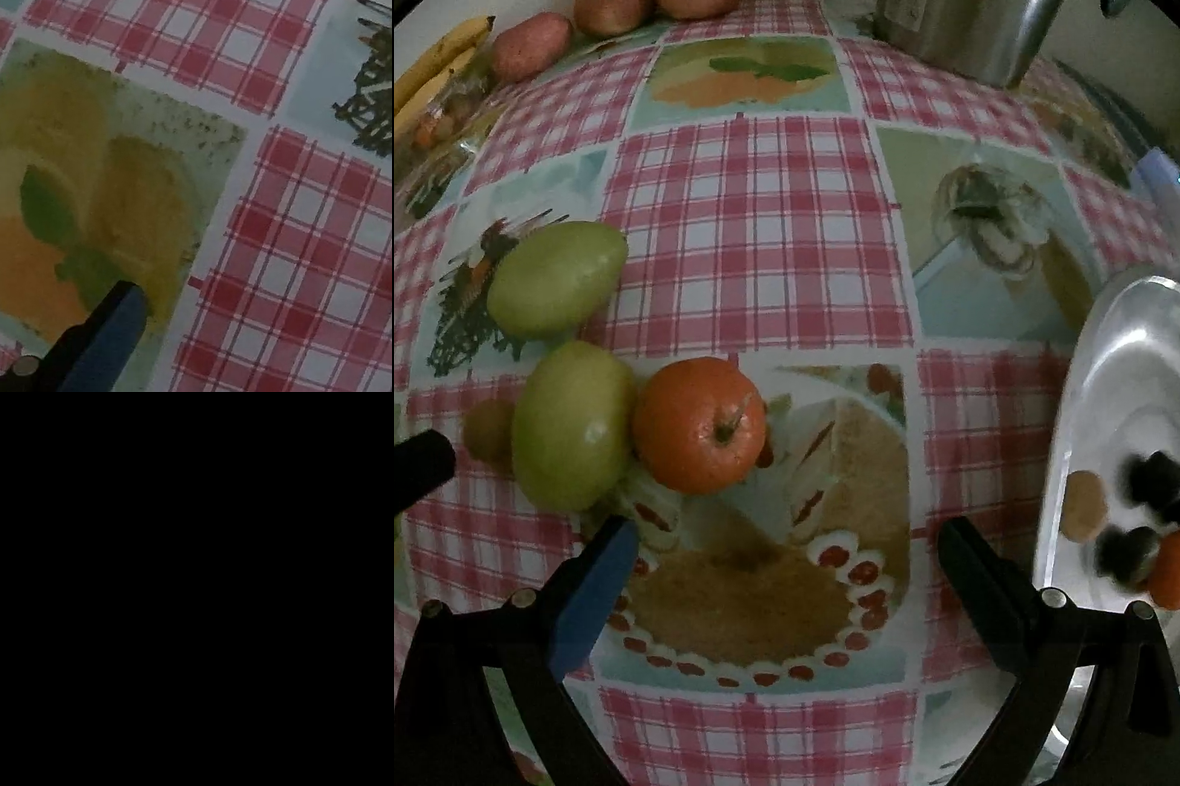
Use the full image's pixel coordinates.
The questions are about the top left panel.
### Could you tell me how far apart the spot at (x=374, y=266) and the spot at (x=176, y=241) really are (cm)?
Between the spot at (x=374, y=266) and the spot at (x=176, y=241), the distance is 7.1 centimeters.

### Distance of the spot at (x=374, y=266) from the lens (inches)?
The distance between the lens and the spot at (x=374, y=266) is 4.8 inches.

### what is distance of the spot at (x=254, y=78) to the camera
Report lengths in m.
From the lens, the spot at (x=254, y=78) is about 0.134 meters away.

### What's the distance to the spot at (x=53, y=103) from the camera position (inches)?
The camera is separated from the spot at (x=53, y=103) by 5.7 inches.

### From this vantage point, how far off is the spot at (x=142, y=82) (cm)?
From where the picture was taken, the spot at (x=142, y=82) is about 14.0 centimeters away.

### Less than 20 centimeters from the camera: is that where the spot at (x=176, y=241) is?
yep

